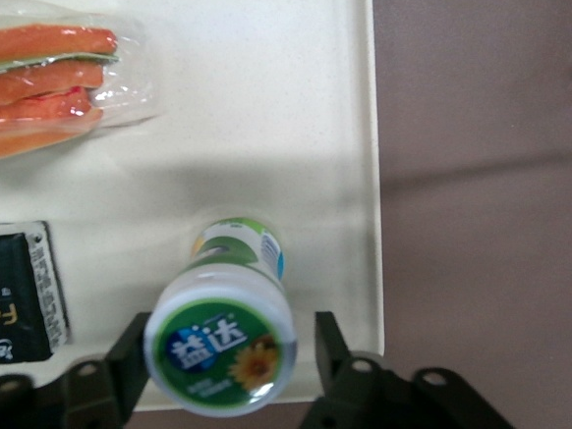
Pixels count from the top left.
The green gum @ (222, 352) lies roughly 3 cm from the fingertips.
